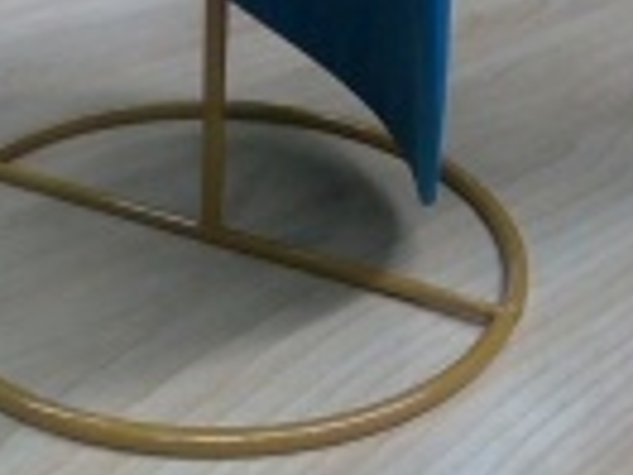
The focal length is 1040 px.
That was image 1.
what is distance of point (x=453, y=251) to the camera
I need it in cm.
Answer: 28
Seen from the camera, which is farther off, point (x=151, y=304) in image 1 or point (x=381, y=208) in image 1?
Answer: point (x=381, y=208) in image 1
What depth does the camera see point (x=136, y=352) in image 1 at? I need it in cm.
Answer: 23
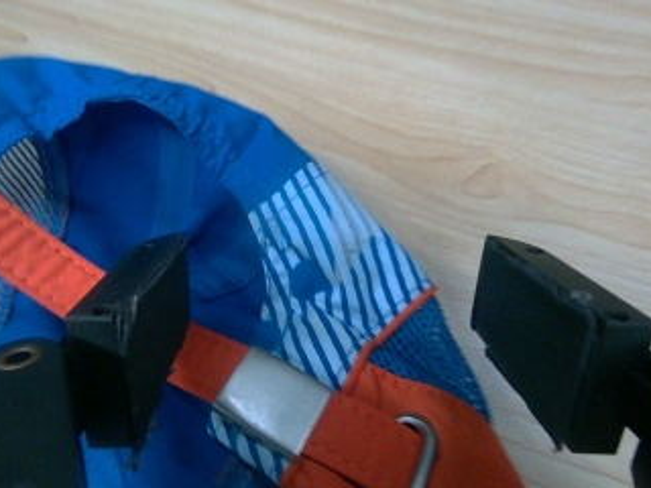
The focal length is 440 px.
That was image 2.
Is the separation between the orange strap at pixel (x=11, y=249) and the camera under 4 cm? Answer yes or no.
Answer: No
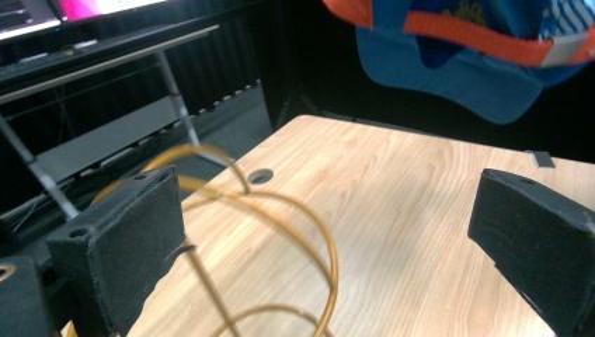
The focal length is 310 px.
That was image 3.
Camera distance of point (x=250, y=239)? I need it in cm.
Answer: 45
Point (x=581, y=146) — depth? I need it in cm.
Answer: 119
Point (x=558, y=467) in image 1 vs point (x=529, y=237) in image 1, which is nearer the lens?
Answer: point (x=558, y=467) in image 1
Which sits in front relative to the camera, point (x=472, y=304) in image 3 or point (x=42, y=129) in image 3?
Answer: point (x=472, y=304) in image 3
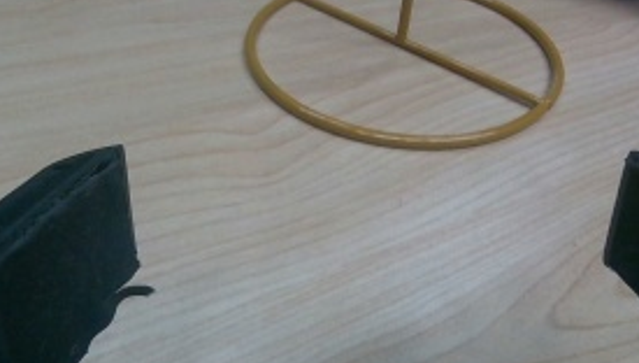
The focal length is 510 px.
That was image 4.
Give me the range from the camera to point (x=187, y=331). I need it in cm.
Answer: 15
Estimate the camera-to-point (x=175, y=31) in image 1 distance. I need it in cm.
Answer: 40
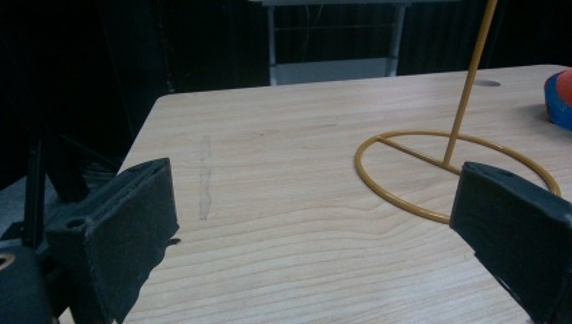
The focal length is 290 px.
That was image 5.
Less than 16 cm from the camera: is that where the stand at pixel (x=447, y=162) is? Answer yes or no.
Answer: No
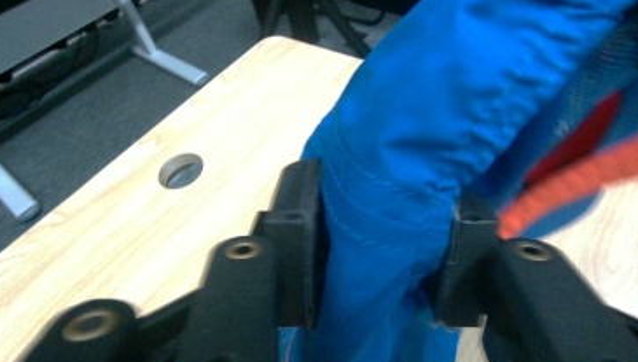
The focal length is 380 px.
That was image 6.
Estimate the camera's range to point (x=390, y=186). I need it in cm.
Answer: 7
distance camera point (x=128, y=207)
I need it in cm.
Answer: 39
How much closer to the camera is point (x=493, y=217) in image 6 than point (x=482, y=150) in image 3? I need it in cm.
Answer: 46
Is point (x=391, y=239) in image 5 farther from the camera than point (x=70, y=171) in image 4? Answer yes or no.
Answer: Yes
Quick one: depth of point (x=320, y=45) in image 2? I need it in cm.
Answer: 18
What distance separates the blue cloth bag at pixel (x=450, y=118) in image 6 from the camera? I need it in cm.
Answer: 7
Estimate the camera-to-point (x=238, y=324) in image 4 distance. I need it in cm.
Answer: 15
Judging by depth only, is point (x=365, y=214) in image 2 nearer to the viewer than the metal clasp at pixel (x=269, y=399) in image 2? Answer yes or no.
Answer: No
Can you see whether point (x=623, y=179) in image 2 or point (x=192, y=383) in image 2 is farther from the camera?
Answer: point (x=623, y=179) in image 2
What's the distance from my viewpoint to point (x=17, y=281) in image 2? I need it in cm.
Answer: 8
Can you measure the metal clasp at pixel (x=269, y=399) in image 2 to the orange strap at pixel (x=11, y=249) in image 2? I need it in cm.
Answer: 6
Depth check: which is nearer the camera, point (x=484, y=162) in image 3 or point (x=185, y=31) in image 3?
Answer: point (x=484, y=162) in image 3
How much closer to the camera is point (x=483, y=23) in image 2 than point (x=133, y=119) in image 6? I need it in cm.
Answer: 127
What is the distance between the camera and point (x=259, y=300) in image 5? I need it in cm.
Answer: 15
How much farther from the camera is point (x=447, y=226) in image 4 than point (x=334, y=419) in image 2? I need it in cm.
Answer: 9
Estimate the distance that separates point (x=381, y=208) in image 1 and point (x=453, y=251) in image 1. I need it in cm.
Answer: 3
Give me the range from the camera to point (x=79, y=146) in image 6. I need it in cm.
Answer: 140
